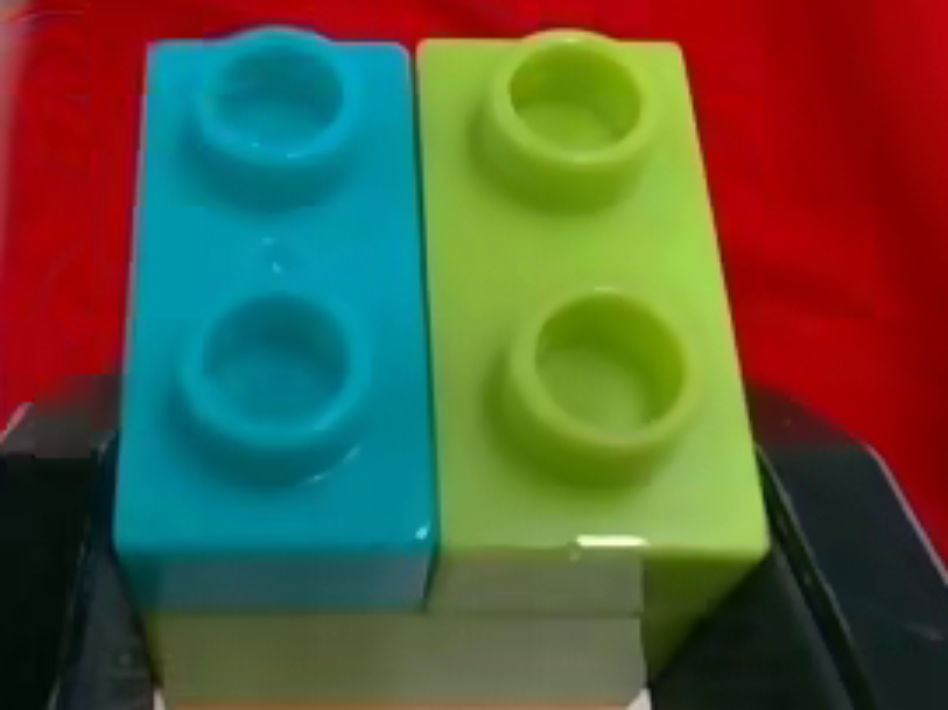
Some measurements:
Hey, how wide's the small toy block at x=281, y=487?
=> 0.6 inches
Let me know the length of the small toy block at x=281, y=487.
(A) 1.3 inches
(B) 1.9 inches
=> A
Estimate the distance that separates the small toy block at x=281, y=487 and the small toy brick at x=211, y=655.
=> 0.7 inches
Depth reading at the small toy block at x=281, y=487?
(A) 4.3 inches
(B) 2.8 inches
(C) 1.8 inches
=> B
